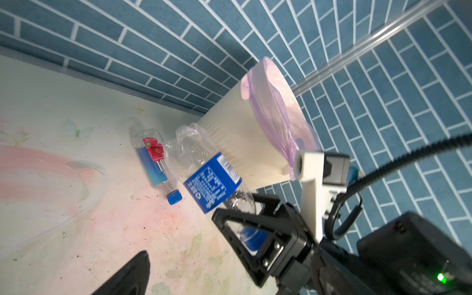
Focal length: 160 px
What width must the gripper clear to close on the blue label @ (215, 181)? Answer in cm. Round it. 5 cm.
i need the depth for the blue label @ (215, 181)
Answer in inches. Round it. 7 in.
